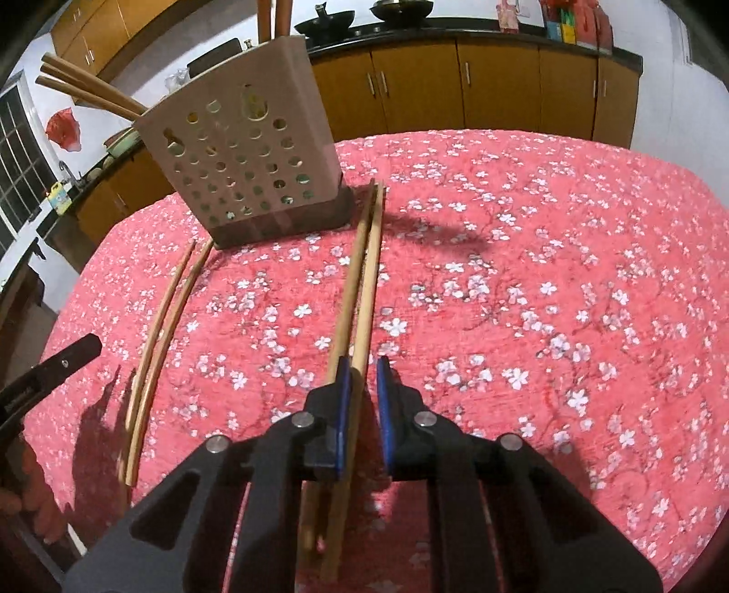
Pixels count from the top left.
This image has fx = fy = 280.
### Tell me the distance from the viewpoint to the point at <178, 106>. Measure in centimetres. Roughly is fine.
12cm

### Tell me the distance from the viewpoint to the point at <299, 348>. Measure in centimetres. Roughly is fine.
15cm

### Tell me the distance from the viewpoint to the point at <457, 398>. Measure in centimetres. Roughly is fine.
12cm

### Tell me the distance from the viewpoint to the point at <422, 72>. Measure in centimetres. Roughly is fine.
91cm

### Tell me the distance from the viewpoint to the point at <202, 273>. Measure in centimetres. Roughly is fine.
22cm

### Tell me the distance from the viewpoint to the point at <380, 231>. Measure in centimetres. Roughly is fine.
19cm

